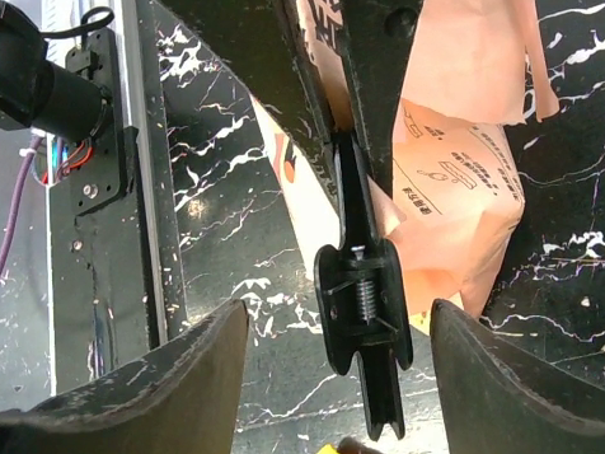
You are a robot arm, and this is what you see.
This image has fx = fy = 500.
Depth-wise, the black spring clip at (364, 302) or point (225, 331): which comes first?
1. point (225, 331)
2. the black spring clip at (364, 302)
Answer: 1
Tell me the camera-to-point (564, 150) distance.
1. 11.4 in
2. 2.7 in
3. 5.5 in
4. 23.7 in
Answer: 1
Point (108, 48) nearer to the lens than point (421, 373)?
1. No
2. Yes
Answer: 1
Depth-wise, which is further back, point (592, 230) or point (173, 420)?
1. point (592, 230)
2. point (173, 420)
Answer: 1
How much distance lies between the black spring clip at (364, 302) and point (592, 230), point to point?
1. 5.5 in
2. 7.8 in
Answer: 2
